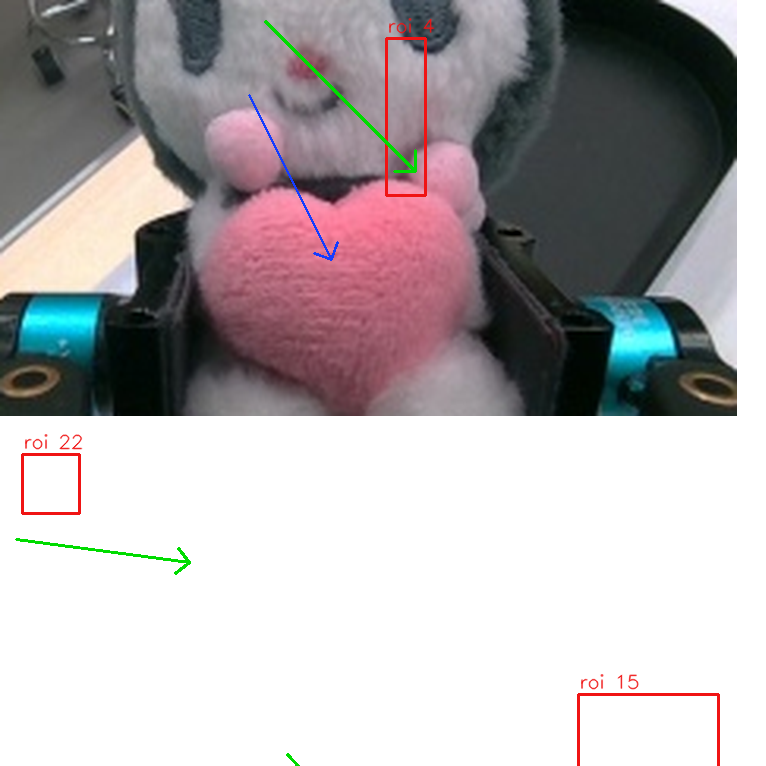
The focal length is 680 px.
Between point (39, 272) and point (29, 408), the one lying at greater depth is point (39, 272).
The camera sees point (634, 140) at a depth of 374 mm.
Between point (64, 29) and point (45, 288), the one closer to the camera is point (45, 288).
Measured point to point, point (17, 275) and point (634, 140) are 333 mm apart.
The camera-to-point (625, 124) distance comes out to 379 mm.
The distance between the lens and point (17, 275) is 348 mm.
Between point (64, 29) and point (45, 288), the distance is 1168 mm.
